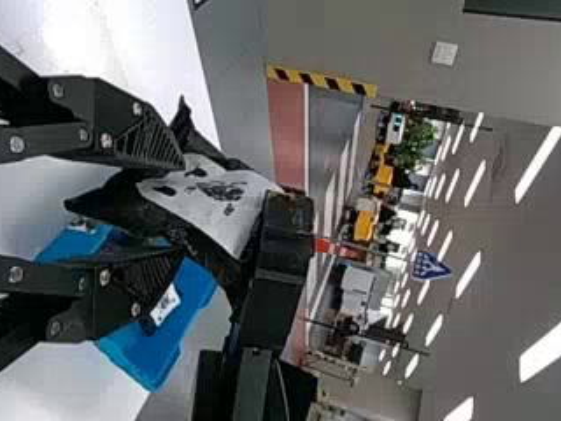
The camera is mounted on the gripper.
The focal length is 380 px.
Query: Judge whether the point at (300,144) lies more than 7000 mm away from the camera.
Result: No.
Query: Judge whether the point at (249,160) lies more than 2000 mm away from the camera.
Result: Yes.
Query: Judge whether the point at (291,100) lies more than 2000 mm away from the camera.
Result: Yes.
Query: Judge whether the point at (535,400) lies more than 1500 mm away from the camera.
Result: Yes.
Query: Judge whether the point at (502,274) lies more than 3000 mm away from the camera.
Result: Yes.
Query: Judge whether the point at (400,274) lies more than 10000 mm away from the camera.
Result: No.
